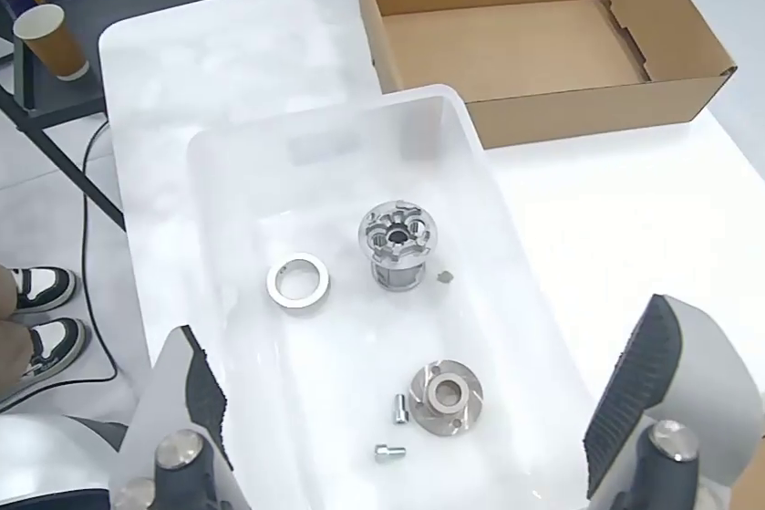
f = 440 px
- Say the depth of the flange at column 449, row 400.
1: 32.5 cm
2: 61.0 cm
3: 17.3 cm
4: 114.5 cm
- 1
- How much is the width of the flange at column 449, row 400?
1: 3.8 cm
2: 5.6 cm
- 2
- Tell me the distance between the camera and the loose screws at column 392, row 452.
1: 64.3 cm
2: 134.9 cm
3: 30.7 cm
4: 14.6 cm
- 3
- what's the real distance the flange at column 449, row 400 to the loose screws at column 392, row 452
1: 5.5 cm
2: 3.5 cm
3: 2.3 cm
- 1
